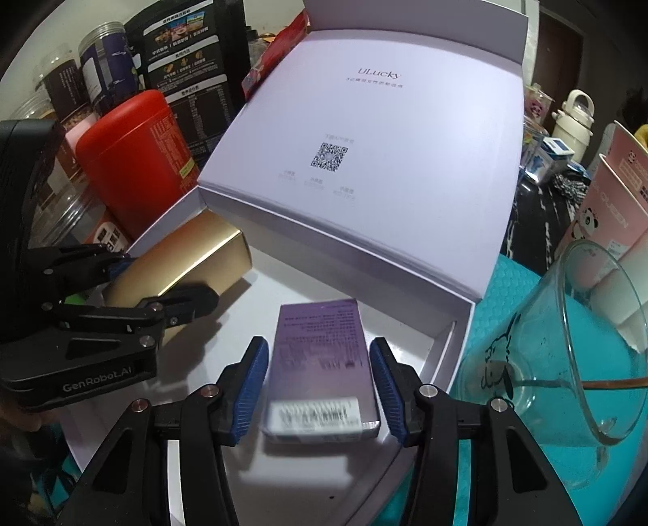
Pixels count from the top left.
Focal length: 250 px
Q: what's the real distance the purple box @ (320, 332) to the gold box @ (195, 251)
[A] 9 cm
[B] 18 cm
A: A
Q: what's the real distance point (277, 115) to point (281, 219)
[A] 32 cm
[B] 9 cm
[C] 21 cm
[D] 14 cm
A: B
Q: what's the real distance point (392, 466) to point (518, 240)
[A] 25 cm
[B] 37 cm
A: A
Q: what's the real distance point (320, 385) to point (414, 301)
[A] 12 cm
[B] 7 cm
[C] 20 cm
[D] 4 cm
A: B
Q: distance camera the purple box @ (320, 332)
[A] 55 cm
[B] 22 cm
[C] 14 cm
[D] 35 cm
A: C
